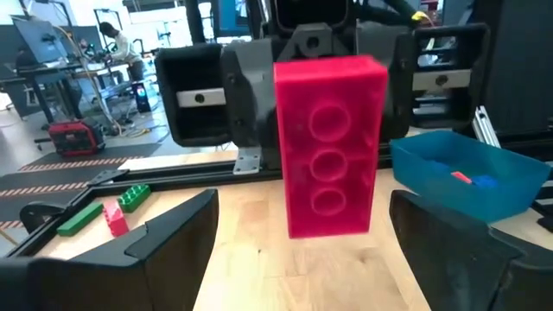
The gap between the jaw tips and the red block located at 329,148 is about 3 cm.
